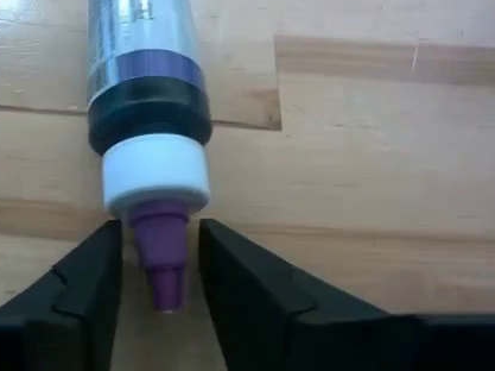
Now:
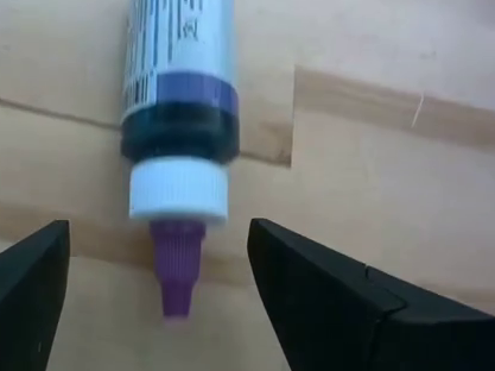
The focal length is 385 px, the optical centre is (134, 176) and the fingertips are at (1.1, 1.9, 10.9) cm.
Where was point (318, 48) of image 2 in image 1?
[297, 14]
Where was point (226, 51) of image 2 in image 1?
[181, 27]
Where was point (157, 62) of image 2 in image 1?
[114, 47]
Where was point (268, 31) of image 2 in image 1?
[243, 10]
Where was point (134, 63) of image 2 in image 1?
[94, 52]
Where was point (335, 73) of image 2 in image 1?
[317, 35]
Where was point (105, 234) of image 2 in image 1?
[91, 218]
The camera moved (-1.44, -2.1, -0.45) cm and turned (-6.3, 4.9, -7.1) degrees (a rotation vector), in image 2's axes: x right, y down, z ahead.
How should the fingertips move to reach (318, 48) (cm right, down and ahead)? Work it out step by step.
In image 1: (297, 14)
Lens distortion: small
Without the rotation = (297, 14) rotated by (6.3, -4.9, 7.1) degrees = (288, -11)
Shift in y = -11 - 48 = -59 px
Pixels from centre = -11 - 176 = -187 px
Depth = (focal length * move down - pixels from centre * move ahead) / shift = (385 * (-2.1) - (-187) * (-0.45)) / (-59) = (-808.5 - 84.15) / (-59) = -892.65 / (-59) = 15.1 cm
Right of the camera = (x - centre x) * depth / focal length = (318 - 134) * 15.1 / 385 = 7.2 cm
Down from the camera = (y - centre y) * depth / focal length = (48 - 176) * 15.1 / 385 = -5.0 cm
Offset = (right, down, depth) - fingertips = (7.2, -5.0, 15.1) - (1.1, 1.9, 10.9) = (6.1, -6.9, 4.2) cm
Is that point where the fingertips would close? no
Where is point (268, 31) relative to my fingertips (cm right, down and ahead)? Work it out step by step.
In image 1: (243, 10)
Lens distortion: small
Without the rotation = (243, 10) rotated by (6.3, -4.9, 7.1) degrees = (236, -25)
Shift in y = -25 - 31 = -56 px
Pixels from centre = -25 - 176 = -201 px
Depth = (focal length * move down - pixels from centre * move ahead) / shift = (385 * (-2.1) - (-201) * (-0.45)) / (-56) = (-808.5 - 90.45) / (-56) = -898.95 / (-56) = 16.1 cm
Right of the camera = (x - centre x) * depth / focal length = (268 - 134) * 16.1 / 385 = 5.6 cm
Down from the camera = (y - centre y) * depth / focal length = (31 - 176) * 16.1 / 385 = -6.1 cm
Offset = (right, down, depth) - fingertips = (5.6, -6.1, 16.1) - (1.1, 1.9, 10.9) = (4.5, -8.0, 5.2) cm
Is that point where the fingertips would close? no
